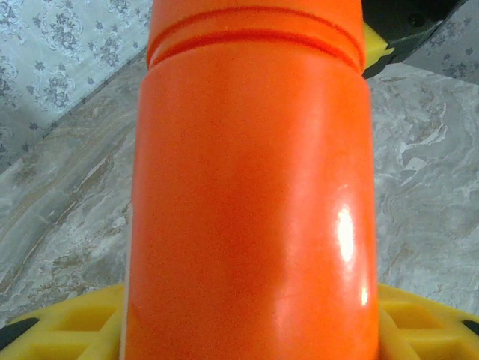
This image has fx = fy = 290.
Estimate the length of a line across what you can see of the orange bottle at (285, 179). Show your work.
Physical size ≈ 5.0 cm
Edge pixels: (134, 179), (373, 179)
Apparent size = 373 - 134 = 239 px
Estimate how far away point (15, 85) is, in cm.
38.4
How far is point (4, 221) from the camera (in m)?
0.359
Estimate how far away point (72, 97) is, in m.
0.467
